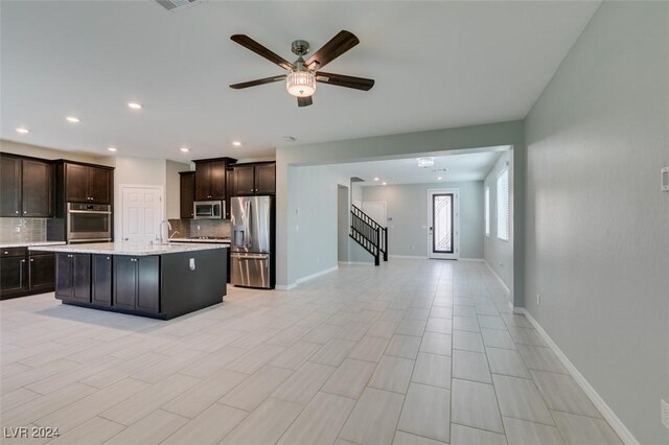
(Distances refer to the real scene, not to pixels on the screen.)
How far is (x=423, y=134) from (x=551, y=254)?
2.52m

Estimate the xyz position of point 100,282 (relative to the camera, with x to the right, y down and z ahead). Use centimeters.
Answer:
(-334, 86, 432)

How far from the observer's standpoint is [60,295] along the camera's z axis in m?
4.69

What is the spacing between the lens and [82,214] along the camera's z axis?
6137 mm

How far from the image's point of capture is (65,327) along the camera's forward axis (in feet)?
12.1

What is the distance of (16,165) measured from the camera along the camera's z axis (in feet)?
17.7

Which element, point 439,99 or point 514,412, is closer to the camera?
point 514,412

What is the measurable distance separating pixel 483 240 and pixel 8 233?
11878mm

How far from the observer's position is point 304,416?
2.00 metres

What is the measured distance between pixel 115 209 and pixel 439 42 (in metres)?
7.11

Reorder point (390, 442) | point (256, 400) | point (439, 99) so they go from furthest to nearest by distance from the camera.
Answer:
point (439, 99) > point (256, 400) > point (390, 442)

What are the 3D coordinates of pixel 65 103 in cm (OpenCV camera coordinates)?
(-330, -146, 371)

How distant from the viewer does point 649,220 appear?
1.58m

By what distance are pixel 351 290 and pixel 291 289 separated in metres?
1.17

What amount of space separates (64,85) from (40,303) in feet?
12.1

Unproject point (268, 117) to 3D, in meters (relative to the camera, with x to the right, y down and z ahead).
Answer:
(-0.93, -1.46, 4.21)

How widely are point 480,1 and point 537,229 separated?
2.63 m

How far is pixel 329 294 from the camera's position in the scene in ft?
18.1

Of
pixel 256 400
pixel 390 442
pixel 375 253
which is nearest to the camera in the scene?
pixel 390 442

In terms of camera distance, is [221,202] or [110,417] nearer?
[110,417]

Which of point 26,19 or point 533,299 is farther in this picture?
point 533,299

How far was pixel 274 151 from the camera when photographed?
6344 millimetres

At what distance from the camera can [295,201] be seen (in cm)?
616
